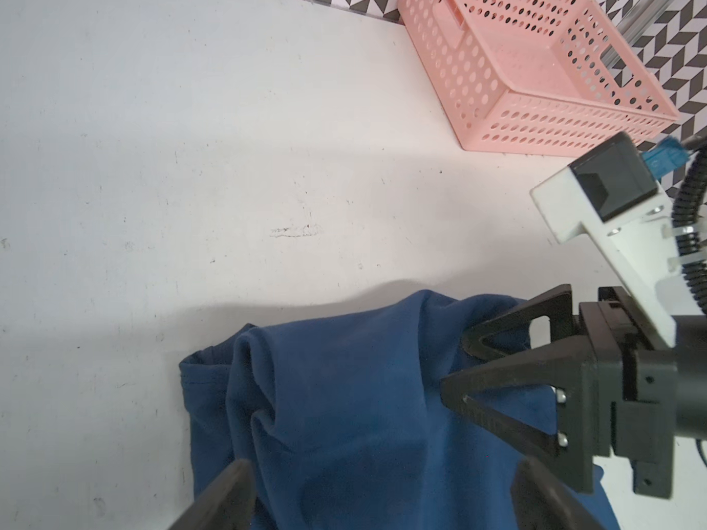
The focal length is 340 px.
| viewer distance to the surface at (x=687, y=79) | 558 millimetres |
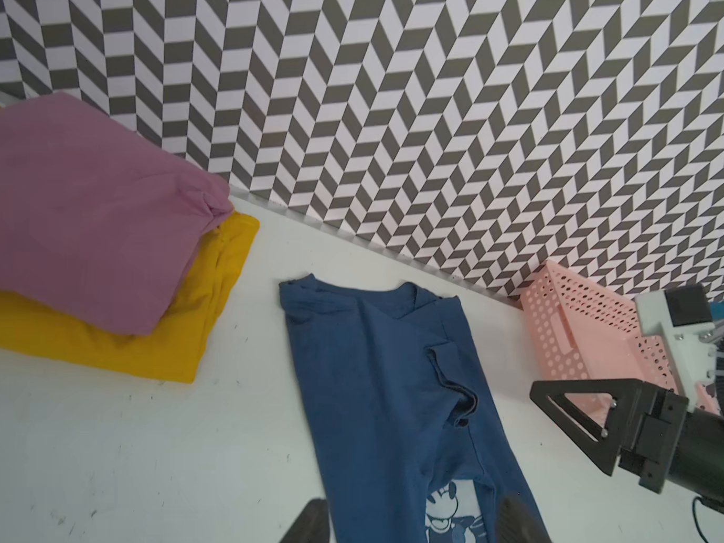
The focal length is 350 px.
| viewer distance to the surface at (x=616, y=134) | 427 millimetres |
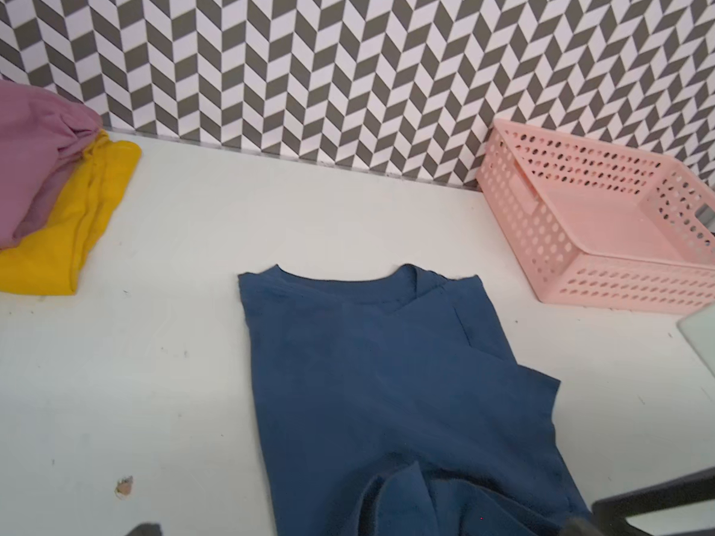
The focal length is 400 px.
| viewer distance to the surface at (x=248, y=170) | 489 millimetres |
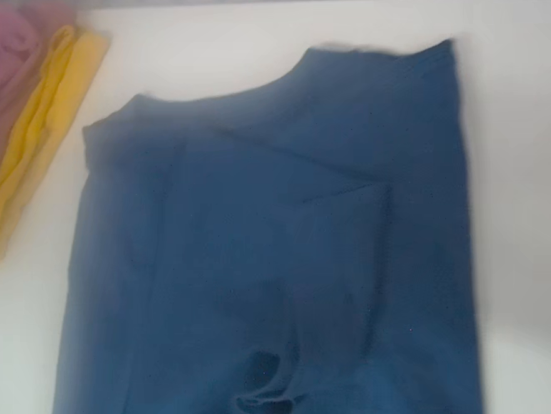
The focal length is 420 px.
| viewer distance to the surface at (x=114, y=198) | 273 millimetres |
